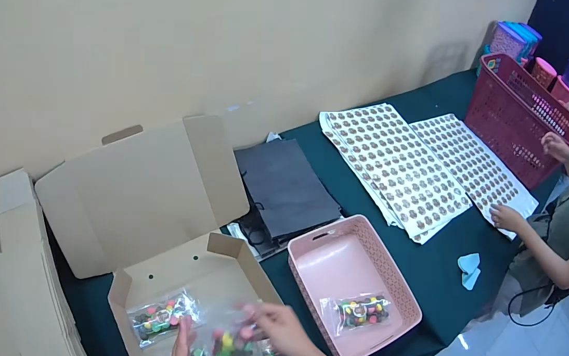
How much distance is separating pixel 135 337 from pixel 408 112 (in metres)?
1.226

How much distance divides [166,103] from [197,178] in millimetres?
203

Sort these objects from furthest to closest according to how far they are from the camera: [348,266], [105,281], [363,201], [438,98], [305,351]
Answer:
1. [438,98]
2. [363,201]
3. [348,266]
4. [105,281]
5. [305,351]

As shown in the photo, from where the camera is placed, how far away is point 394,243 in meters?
0.814

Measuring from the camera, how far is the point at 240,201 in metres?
0.799

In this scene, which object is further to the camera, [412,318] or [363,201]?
[363,201]

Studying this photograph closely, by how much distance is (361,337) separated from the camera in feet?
2.133

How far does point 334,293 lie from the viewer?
0.731m

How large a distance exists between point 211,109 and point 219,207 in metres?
0.247

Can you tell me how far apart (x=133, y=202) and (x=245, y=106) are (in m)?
0.378

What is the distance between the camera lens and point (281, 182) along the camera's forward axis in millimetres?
865

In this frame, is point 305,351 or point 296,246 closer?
point 305,351

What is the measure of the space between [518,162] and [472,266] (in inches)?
24.20

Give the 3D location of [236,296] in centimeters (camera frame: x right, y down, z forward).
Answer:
(-10.8, 27.7, 70.4)

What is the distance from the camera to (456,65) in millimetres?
1482

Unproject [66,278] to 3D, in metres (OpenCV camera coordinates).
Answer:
(-0.518, 0.248, 0.610)

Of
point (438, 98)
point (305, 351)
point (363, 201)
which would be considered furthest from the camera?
point (438, 98)

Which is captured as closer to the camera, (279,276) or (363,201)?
(279,276)

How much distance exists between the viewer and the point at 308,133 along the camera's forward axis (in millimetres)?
1041

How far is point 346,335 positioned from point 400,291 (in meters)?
0.175

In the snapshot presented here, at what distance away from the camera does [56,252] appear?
23.60 inches

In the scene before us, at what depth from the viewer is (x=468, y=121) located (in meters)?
1.228

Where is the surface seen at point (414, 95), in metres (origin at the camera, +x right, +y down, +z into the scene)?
(0.597, -0.369, 1.332)
